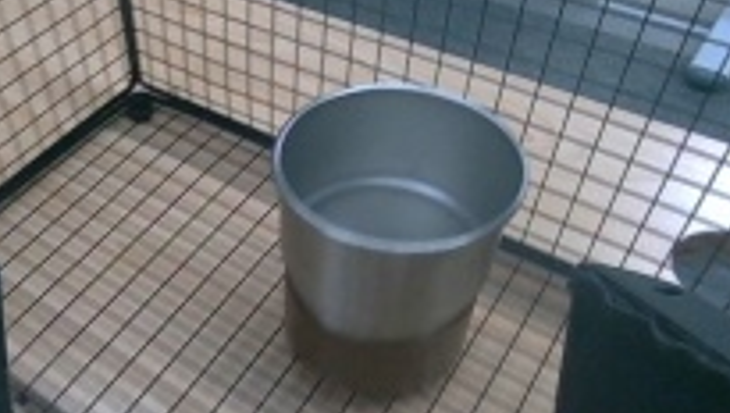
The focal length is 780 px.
**Is the camera closer to the spot at pixel x=315, y=176 than to the spot at pixel x=83, y=218? (Y/N)**
Y

**Distance of the spot at pixel x=414, y=318 from the lens?**
About 9.7 inches

**Say whether the spot at pixel x=343, y=169 sits closer to the lens than the spot at pixel x=204, y=186 does. (Y/N)**
Y

**Would you say the spot at pixel x=55, y=400 or the spot at pixel x=696, y=343 is farther from the camera?**
The spot at pixel x=55, y=400

